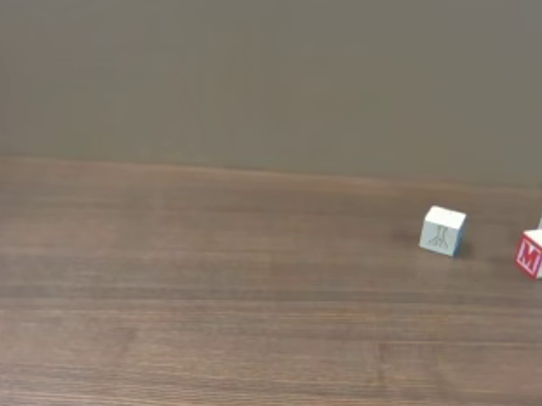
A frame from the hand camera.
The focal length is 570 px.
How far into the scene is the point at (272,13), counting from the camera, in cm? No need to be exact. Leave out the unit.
57
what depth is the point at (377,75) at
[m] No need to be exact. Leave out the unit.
0.59
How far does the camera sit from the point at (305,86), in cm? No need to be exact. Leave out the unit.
60
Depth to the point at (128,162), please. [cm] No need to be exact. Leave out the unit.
63
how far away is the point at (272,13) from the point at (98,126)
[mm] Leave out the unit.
223
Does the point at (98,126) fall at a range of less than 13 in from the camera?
nope
